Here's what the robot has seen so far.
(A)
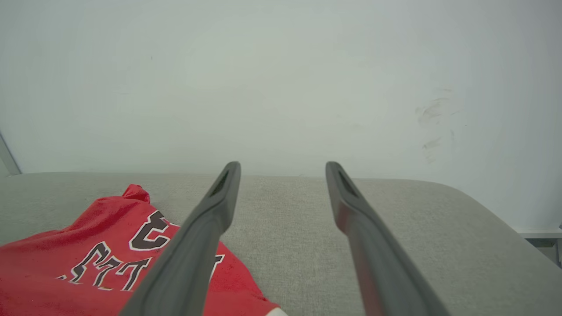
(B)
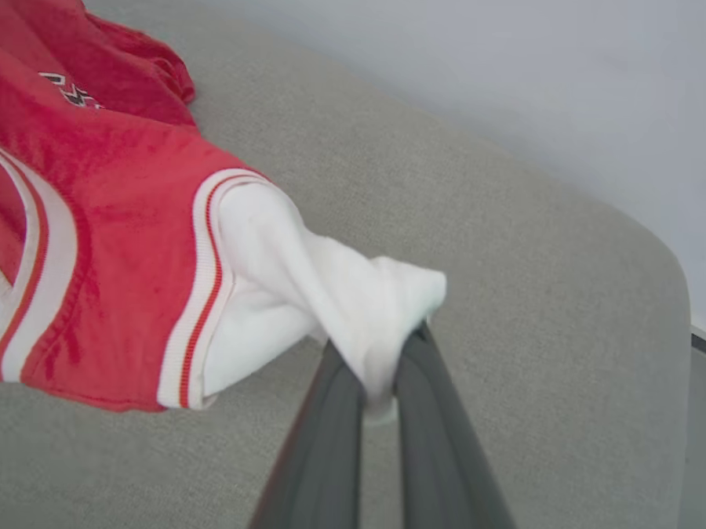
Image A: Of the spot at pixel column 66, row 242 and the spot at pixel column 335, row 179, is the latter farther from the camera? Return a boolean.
False
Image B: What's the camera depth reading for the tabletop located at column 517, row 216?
15 in.
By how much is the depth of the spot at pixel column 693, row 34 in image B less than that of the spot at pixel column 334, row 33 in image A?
5 in.
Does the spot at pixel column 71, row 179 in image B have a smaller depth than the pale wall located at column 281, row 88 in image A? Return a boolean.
True
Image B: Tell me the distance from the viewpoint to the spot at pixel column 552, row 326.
13 in.
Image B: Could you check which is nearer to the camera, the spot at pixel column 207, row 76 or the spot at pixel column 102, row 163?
The spot at pixel column 102, row 163.
